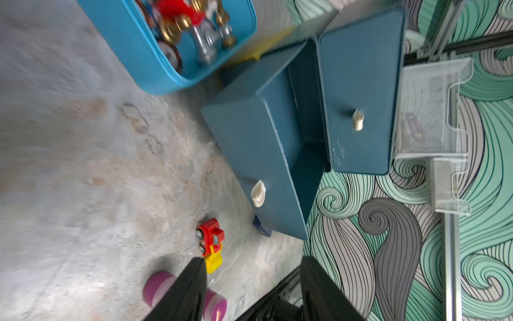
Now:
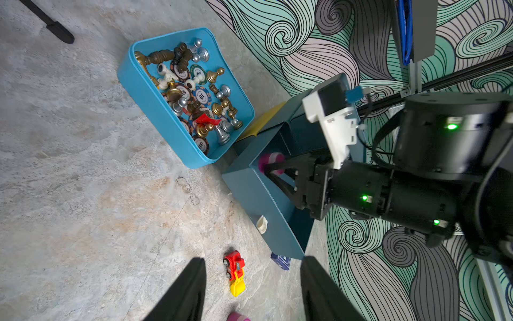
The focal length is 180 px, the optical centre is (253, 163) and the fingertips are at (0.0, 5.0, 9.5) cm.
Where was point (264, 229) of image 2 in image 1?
[262, 201]
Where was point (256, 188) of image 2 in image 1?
[262, 138]
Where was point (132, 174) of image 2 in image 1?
[11, 77]
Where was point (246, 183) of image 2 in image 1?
[247, 127]
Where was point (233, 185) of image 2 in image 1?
[220, 128]
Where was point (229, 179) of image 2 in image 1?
[214, 117]
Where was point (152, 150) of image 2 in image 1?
[62, 38]
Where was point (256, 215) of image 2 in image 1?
[250, 179]
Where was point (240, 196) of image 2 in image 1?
[228, 148]
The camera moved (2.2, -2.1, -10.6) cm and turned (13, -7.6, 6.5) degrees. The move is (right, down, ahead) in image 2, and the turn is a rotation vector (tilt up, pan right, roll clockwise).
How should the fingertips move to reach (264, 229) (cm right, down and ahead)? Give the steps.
Match in image 1: (262, 201)
Lens distortion: small
Without the rotation = (262, 201) rotated by (-13, 7.6, -6.5) degrees = (295, 245)
Disparity in x = 295 - 264 = 31 px
Pixels from centre = 295 - 253 = 42 px
Depth = (focal length · move right - pixels from centre · move ahead) / disparity = (180 · 2.2 - 42 · (-10.6)) / 31 = (396 - (-445.2)) / 31 = 841.2 / 31 = 27.1 cm
Right of the camera ≈ 1.8 cm
Down from the camera ≈ 9.3 cm
From the fingertips = (right, down, depth) - fingertips = (1.8, 9.3, 27.1) - (0.0, 5.0, 9.5) = (1.8, 4.3, 17.6) cm
Would closing now pinch that exact spot? no
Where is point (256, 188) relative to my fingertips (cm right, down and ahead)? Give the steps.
Match in image 1: (262, 138)
Lens distortion: small
Without the rotation = (262, 138) rotated by (-13, 7.6, -6.5) degrees = (286, 177)
Disparity in x = 286 - 256 = 30 px
Pixels from centre = 286 - 253 = 33 px
Depth = (focal length · move right - pixels from centre · move ahead) / disparity = (180 · 2.2 - 33 · (-10.6)) / 30 = (396 - (-349.8)) / 30 = 745.8 / 30 = 24.9 cm
Right of the camera ≈ 0.5 cm
Down from the camera ≈ 3.3 cm
From the fingertips = (right, down, depth) - fingertips = (0.5, 3.3, 24.9) - (0.0, 5.0, 9.5) = (0.5, -1.7, 15.4) cm
Would closing now pinch that exact spot? no
